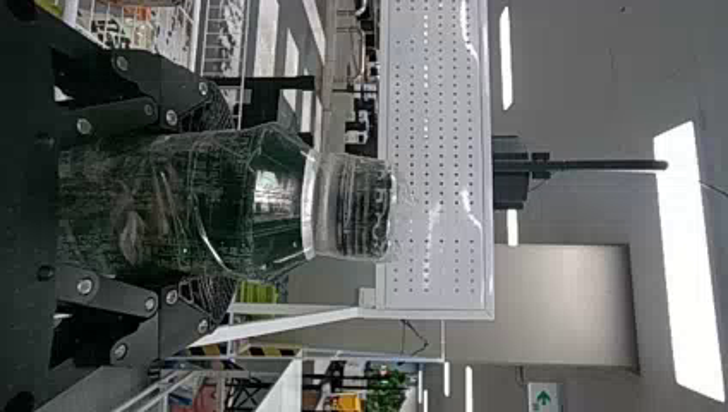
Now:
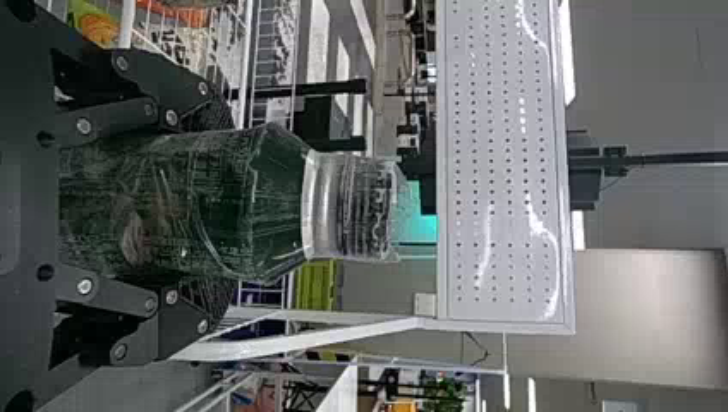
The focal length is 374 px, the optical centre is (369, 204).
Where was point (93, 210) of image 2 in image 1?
moved
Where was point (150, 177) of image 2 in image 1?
moved
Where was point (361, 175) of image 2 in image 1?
moved
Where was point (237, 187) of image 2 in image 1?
moved
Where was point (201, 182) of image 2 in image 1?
moved
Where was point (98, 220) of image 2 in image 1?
moved
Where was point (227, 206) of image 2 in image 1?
moved
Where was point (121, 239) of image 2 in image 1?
moved
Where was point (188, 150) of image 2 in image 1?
on the gripper
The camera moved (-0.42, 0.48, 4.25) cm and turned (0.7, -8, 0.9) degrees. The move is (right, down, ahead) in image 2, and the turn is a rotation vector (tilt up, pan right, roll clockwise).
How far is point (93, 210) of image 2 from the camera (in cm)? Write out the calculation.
Same point in image 1: it moved, so can't triangulate
Estimated depth ~ 12.2 cm
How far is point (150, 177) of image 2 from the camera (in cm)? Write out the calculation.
Same point in image 1: it moved, so can't triangulate
Estimated depth ~ 11.7 cm
